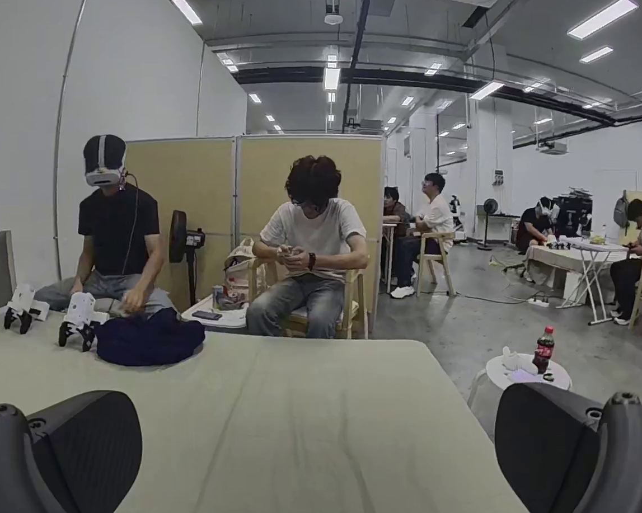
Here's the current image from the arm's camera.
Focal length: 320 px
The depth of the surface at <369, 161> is 196.6 centimetres.
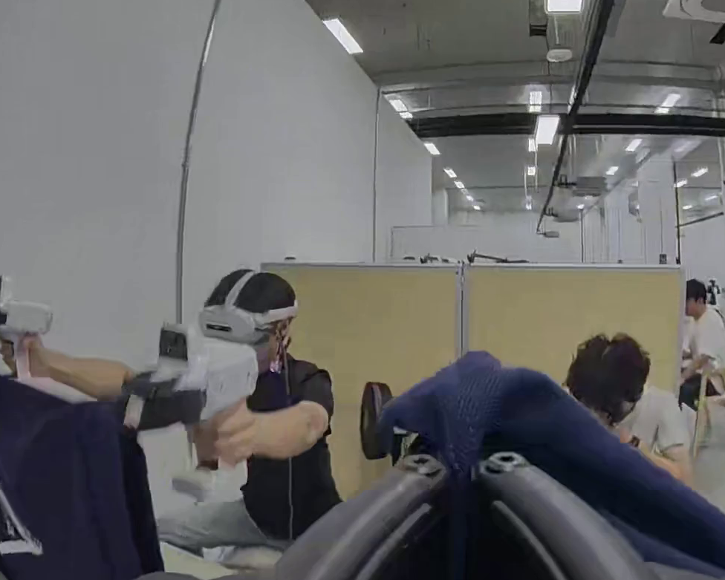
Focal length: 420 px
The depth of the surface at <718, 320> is 231.0 centimetres.
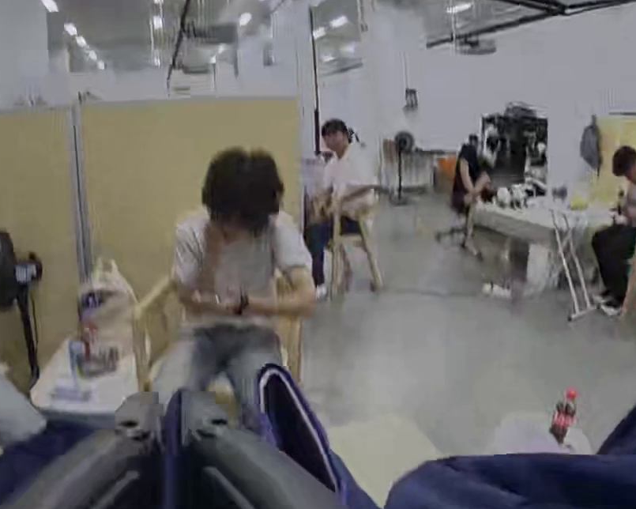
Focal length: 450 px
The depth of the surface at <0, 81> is 297.9 centimetres.
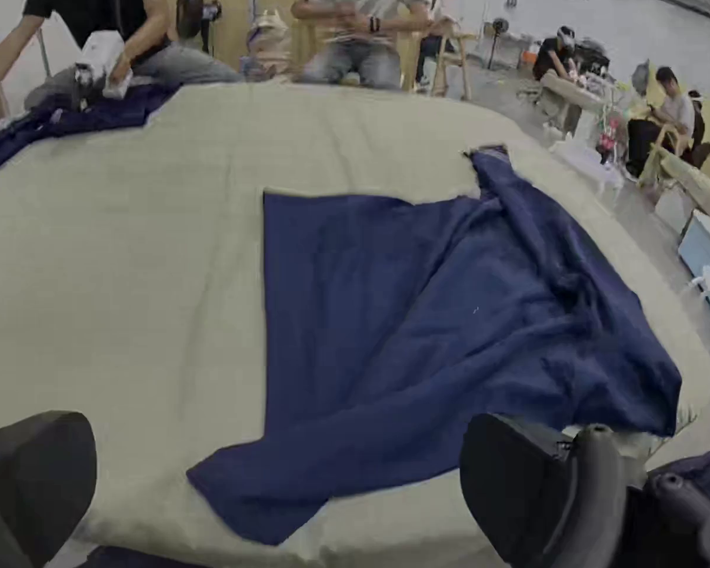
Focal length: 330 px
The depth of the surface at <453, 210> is 46.2 centimetres.
